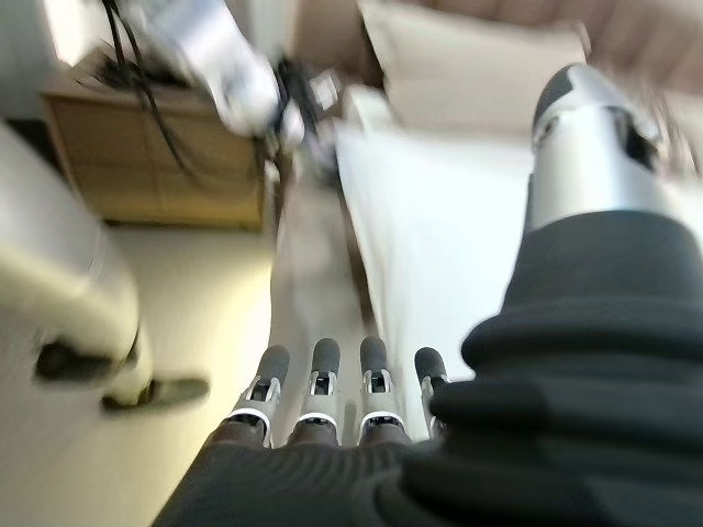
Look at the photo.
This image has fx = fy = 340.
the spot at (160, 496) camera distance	55.6 cm
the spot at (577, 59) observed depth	95.5 cm
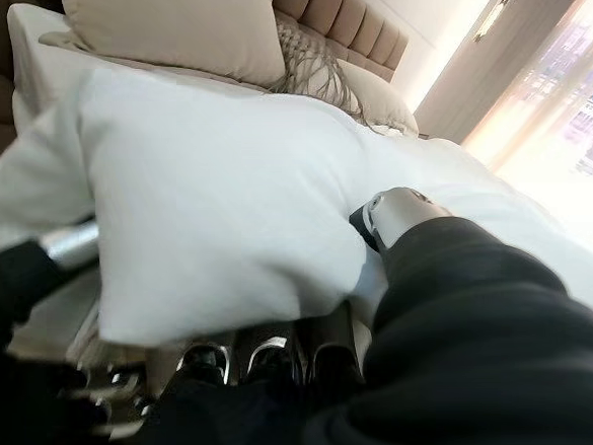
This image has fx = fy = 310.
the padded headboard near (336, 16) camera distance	140.6 cm
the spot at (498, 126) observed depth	264.9 cm
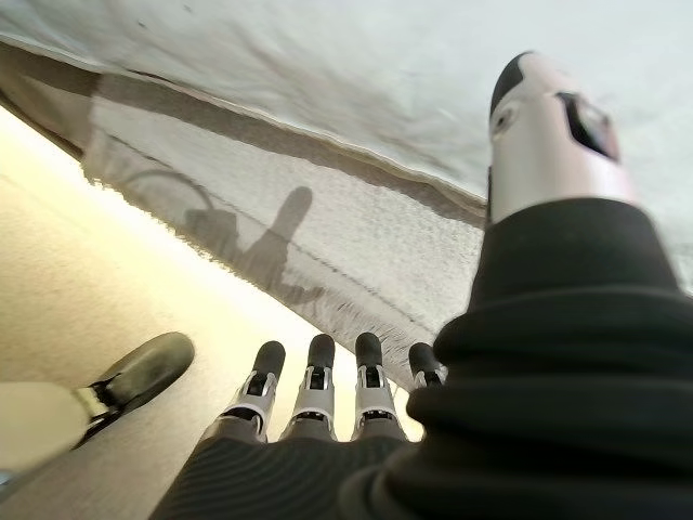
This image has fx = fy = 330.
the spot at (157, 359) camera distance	43.6 cm
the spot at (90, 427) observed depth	42.1 cm
